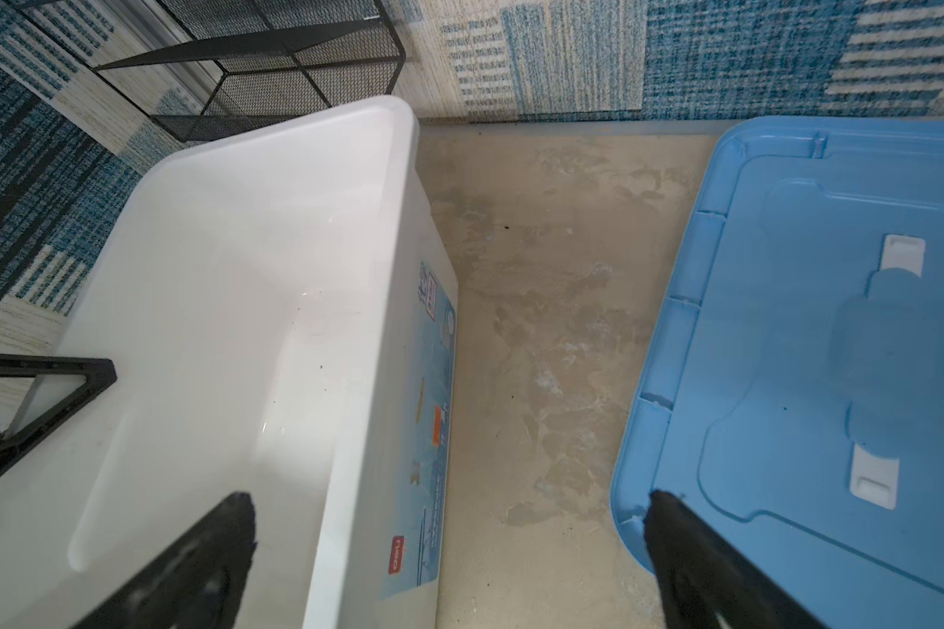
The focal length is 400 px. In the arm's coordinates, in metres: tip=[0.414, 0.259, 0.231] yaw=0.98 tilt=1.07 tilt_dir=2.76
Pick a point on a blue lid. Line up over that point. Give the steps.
Blue lid: at (800, 310)
Going straight down, the gripper lands at: (562, 545)
Error right in the image ≈ 0.176 m
Error up in the image ≈ 0.123 m
Image right, in the arm's axes = (cos(yaw), sin(yaw)) = (cos(0.98), sin(0.98)) = (0.557, 0.830)
Image up, in the arm's axes = (-sin(yaw), cos(yaw)) = (-0.830, 0.557)
Move = error right * image right + error up * image up = 0.176 * (0.557, 0.830) + 0.123 * (-0.830, 0.557) = (-0.004, 0.215) m
Goal = tip + move = (0.414, 0.259) + (-0.004, 0.215) = (0.410, 0.474) m
Length of the move = sqrt((-0.004)^2 + 0.215^2) = 0.215 m
Already lined up (within 0.02 m)? 0.215 >= 0.02, so no
